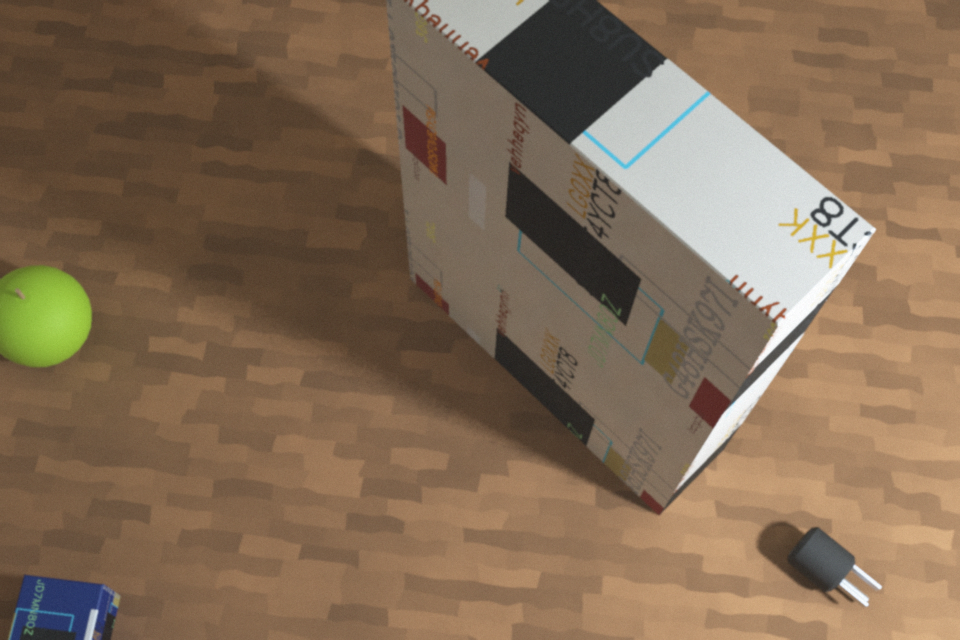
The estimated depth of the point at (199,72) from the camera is 839 millimetres.
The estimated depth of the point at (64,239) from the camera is 790 millimetres.
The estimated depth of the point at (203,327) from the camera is 769 millimetres.
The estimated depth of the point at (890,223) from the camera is 803 millimetres.
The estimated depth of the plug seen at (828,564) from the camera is 690 millimetres.
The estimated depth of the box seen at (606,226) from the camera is 509 millimetres.
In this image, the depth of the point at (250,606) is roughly 705 millimetres.
